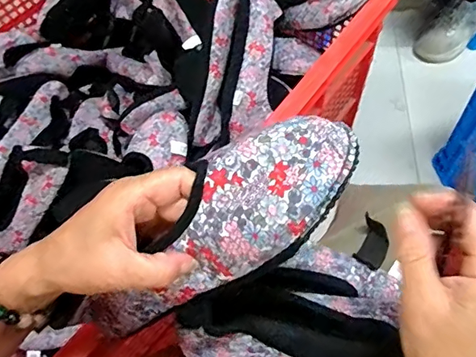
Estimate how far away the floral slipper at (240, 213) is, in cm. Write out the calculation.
Opposite edges: (91, 298), (352, 173)
Actual size across the line of sight ~ 19.6 cm
Size in pixels = sqrt((352 - 91)**2 + (298 - 173)**2) = 289 px
Focal length ~ 470 px
Distance = focal length * actual size / size in pixels = 470 * 19.6 / 289 = 31.9 cm
